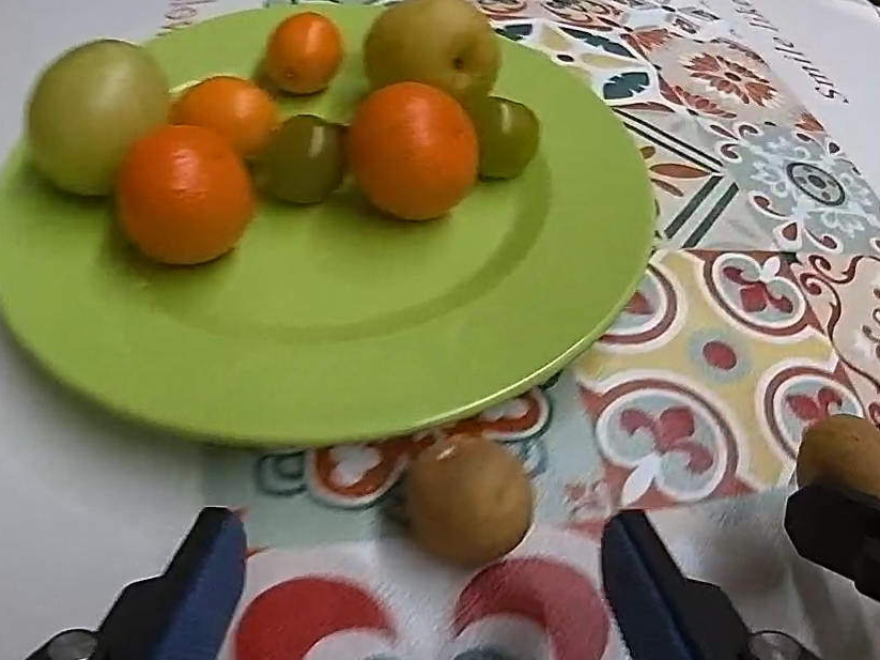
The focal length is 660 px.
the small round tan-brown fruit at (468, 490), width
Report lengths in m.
About 0.027 m.
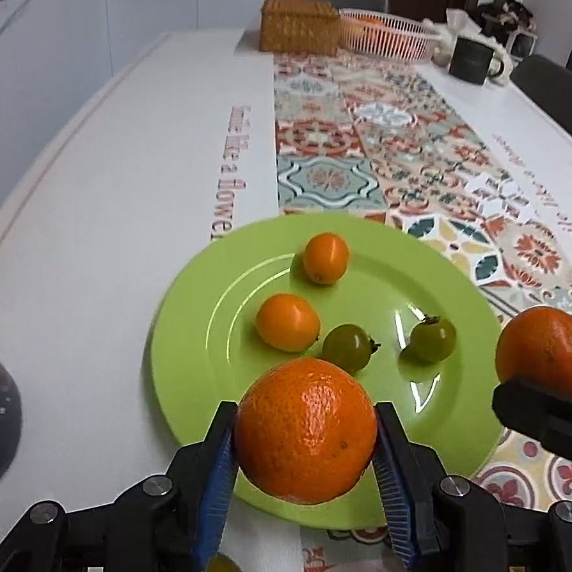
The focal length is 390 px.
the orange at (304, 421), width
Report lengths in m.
About 0.037 m.
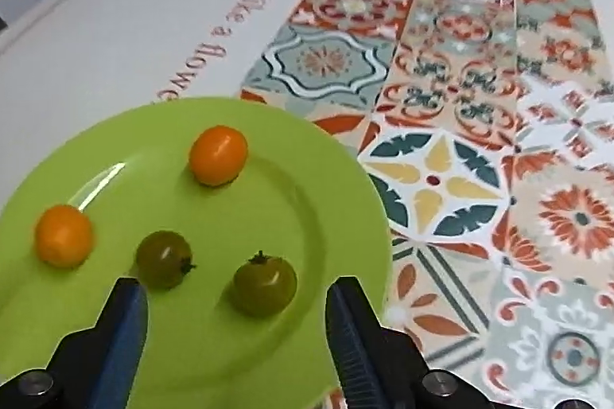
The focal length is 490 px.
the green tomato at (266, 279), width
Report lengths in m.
About 0.029 m.
